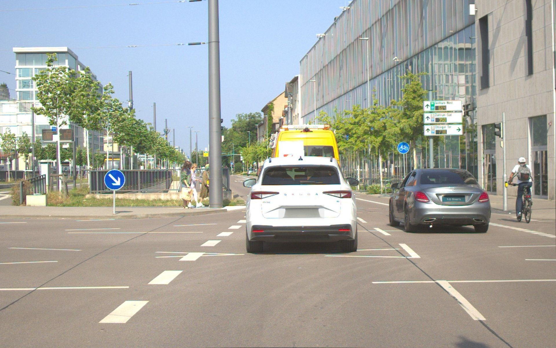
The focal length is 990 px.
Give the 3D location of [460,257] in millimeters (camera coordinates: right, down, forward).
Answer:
(2857, 1338, 15360)

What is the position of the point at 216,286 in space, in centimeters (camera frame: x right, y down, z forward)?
(-72, 139, 1193)

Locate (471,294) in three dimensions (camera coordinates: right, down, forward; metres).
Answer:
(2.21, 1.40, 11.26)

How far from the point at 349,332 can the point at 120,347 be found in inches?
81.6

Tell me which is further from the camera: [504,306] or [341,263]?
[341,263]

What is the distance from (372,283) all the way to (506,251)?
4841mm

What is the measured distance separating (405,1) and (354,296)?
6537 cm

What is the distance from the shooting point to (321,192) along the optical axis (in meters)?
15.2

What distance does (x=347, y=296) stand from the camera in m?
11.0

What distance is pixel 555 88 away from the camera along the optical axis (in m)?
41.5

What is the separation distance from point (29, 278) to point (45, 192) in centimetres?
2622

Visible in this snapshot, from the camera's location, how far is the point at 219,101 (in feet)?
116

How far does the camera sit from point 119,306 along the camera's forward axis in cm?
1040

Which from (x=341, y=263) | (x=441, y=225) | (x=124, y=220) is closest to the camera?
(x=341, y=263)

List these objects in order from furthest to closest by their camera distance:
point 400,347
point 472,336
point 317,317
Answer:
point 317,317
point 472,336
point 400,347

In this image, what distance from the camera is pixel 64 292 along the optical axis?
1153cm

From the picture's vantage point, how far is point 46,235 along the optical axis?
21.0 meters

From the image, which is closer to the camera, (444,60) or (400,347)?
(400,347)

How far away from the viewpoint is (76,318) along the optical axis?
9.54 meters

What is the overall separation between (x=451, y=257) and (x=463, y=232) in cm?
649

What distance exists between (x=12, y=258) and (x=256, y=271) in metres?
4.40

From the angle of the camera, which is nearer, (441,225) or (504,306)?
(504,306)

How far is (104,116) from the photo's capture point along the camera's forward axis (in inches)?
1977
